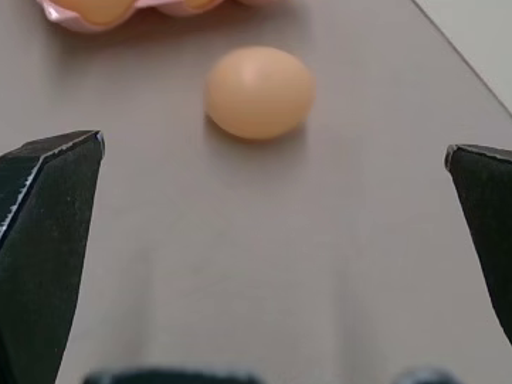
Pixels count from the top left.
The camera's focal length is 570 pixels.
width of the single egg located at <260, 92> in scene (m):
0.05
